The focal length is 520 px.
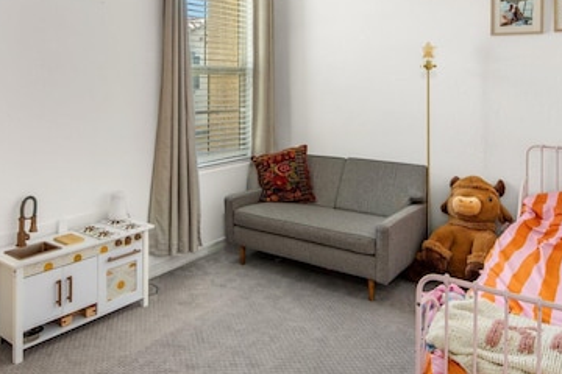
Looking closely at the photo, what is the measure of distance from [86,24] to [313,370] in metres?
2.36

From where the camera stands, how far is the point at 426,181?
391cm

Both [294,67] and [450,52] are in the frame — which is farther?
[294,67]

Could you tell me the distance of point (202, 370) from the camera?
262 centimetres

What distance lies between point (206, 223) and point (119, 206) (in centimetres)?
104

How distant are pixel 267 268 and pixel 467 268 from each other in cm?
144

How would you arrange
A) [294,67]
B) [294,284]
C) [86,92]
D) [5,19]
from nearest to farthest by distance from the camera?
[5,19]
[86,92]
[294,284]
[294,67]

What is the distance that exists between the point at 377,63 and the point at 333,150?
2.76ft

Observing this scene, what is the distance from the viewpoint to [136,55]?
135 inches

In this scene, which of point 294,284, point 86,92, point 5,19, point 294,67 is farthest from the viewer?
point 294,67

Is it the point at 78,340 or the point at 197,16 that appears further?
the point at 197,16

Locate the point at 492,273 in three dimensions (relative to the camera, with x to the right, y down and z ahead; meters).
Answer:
(1.04, 0.42, 2.62)

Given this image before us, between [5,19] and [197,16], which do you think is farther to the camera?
[197,16]

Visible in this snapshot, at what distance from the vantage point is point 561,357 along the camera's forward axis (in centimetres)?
160

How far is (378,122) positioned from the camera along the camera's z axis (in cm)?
424

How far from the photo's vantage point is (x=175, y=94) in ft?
11.8

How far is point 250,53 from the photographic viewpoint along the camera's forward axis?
455 cm

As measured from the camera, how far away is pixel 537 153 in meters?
3.62

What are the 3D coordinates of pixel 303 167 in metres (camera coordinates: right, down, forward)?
(0.19, -0.17, 4.31)

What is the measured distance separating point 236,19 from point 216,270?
7.02 ft

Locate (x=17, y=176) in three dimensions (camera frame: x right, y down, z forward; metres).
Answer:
(-1.46, -0.06, 2.85)

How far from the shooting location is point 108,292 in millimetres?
3105

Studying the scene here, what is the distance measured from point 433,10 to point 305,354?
8.76 feet
